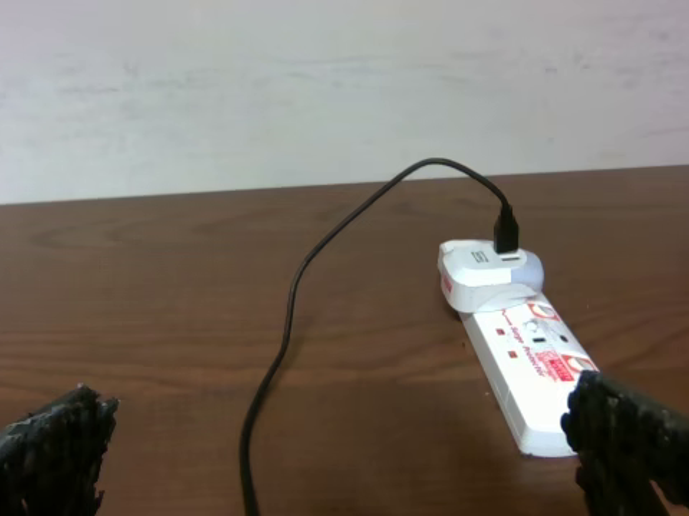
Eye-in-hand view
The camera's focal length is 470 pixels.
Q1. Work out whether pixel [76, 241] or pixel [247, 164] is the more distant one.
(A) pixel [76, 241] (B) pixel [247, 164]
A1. B

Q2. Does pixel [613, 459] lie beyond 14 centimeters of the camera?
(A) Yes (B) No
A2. B

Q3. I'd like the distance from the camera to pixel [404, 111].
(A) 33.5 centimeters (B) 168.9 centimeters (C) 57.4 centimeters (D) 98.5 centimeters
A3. C

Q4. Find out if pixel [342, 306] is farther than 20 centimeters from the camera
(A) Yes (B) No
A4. A

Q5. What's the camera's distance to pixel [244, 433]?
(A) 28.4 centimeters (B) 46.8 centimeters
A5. A

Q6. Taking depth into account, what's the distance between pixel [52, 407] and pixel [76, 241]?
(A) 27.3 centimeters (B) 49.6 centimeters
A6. B

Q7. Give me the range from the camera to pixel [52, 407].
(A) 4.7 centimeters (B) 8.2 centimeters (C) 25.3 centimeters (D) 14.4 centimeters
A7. B

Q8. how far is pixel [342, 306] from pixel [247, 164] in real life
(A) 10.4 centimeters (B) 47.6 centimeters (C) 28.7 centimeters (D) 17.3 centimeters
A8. C

